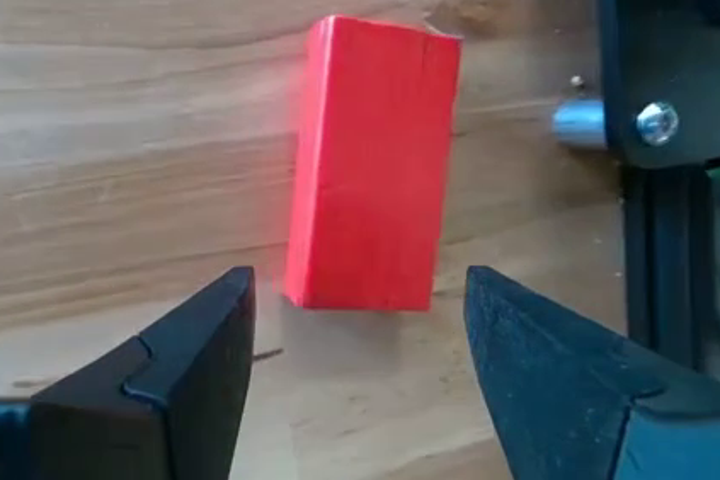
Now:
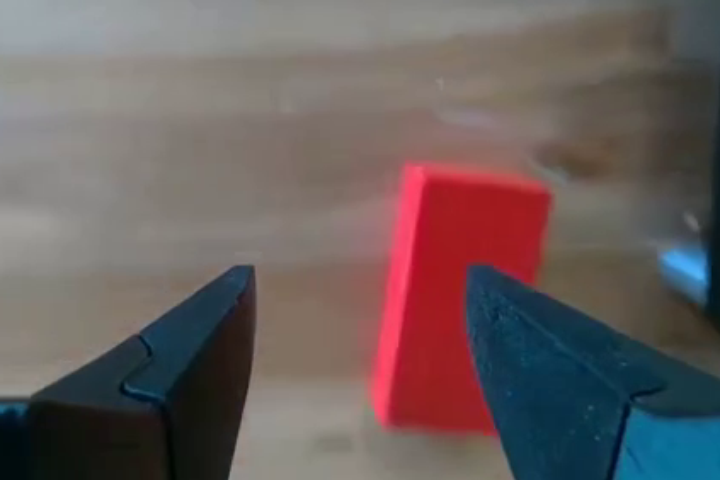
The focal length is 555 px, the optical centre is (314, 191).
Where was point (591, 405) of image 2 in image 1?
on the gripper
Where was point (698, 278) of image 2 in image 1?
[595, 117]
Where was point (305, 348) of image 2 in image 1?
[214, 248]
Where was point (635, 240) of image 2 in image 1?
[531, 99]
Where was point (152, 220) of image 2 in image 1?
[8, 107]
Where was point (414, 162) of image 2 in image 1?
[311, 25]
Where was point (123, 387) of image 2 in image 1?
on the gripper
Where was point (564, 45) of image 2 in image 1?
out of view
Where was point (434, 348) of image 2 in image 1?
[360, 212]
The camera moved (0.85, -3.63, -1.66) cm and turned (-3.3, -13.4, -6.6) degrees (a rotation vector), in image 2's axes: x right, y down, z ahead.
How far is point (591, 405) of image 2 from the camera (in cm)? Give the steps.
In image 1: it moves with the camera, so can't triangulate
Depth ≈ 6.6 cm
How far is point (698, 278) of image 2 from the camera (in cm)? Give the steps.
In image 1: (595, 117)
Lens distortion: small
Corrected for the turn = (595, 117) rotated by (3.3, 13.4, 6.6) degrees = (798, 116)
Shift in y = 116 - 278 = -162 px
Pixels from centre = 116 - 191 = -75 px
Depth = (focal length × move down - pixels from centre × move ahead) / shift = (555 × (-3.63) - (-75) × (-1.66)) / (-162) = (-2014.65 - 124.5) / (-162) = -2139.15 / (-162) = 13.2 cm
